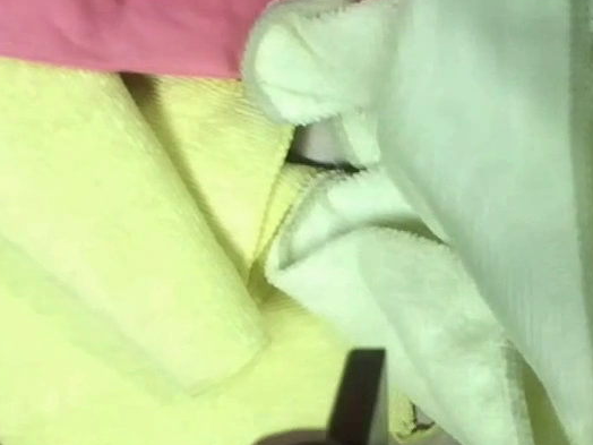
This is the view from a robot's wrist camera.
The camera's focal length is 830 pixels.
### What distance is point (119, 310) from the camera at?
About 28.6 centimeters.

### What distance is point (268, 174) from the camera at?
About 28.9 centimeters.

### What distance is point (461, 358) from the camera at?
About 24.2 centimeters.

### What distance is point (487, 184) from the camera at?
About 24.1 centimeters.

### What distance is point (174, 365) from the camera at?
About 28.8 centimeters.

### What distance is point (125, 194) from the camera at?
About 27.9 centimeters.

